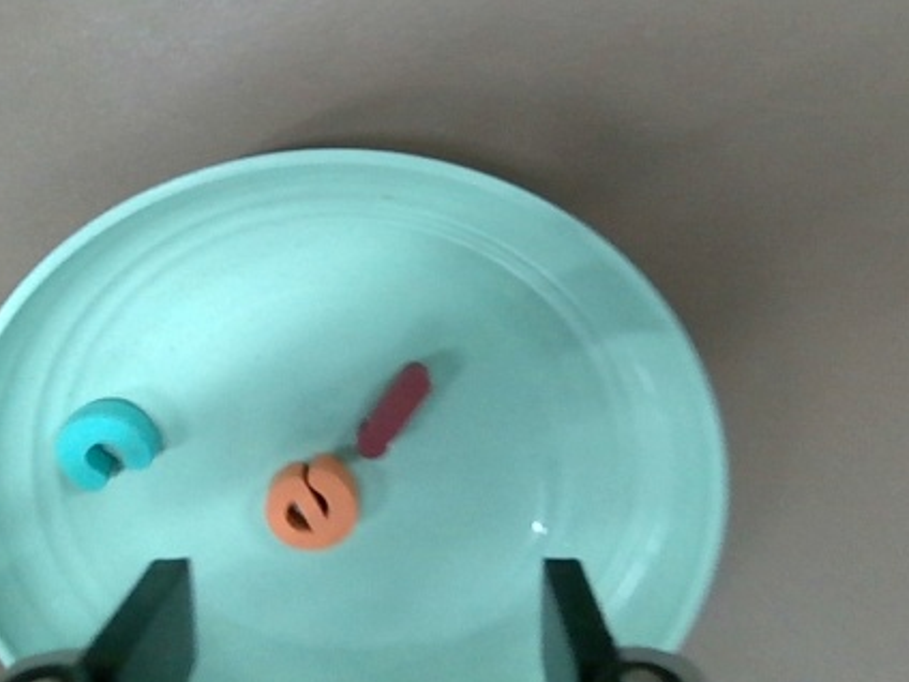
Q1. Determine the lateral and vertical displacement of the end effector required to align it with the green plate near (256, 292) in the gripper's own frame.
A1. left 31 mm / up 55 mm

